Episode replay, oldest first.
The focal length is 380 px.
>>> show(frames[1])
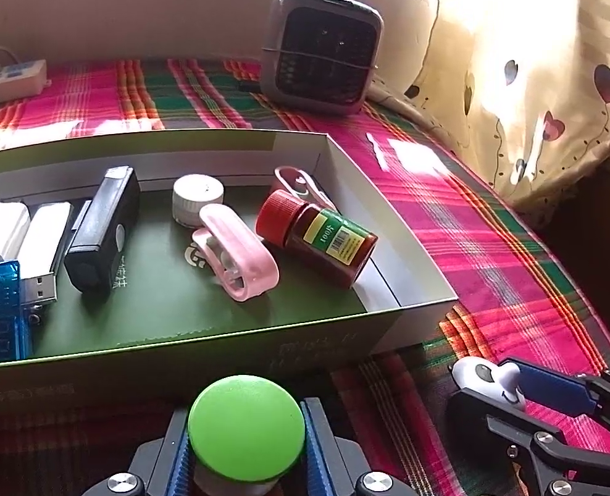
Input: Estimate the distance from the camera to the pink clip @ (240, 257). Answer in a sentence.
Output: That's 0.160 m.
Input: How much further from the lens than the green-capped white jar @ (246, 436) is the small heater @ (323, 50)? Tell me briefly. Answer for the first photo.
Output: Approximately 0.260 m.
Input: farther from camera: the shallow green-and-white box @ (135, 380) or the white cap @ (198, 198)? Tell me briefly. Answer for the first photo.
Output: the white cap
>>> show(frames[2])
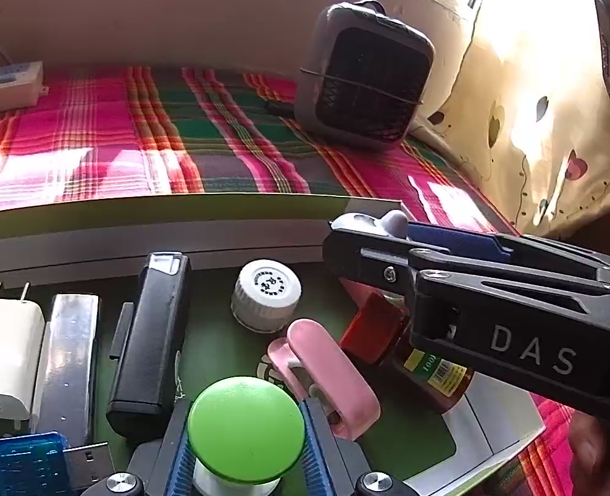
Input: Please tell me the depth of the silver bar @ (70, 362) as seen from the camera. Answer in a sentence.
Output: The depth is 0.109 m.
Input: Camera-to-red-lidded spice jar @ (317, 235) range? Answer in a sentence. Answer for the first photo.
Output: It's about 0.179 m away.
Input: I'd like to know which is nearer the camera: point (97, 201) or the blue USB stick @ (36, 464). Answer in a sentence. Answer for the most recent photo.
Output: The blue USB stick @ (36, 464) is nearer the lens.
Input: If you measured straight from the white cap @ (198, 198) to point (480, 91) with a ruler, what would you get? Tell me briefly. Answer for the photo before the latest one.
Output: Roughly 0.525 m.
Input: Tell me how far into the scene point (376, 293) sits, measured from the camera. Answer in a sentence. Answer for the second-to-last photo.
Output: It's about 0.201 m away.
